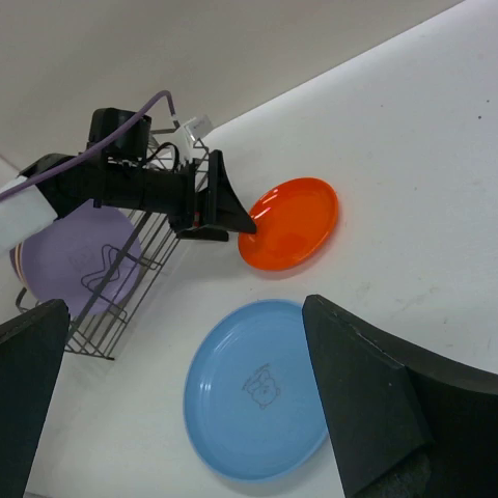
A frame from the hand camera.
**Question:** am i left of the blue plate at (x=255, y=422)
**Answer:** yes

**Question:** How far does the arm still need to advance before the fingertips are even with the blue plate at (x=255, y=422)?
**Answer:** I'd say 5.8 centimetres.

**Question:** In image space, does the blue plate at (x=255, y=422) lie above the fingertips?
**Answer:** No.

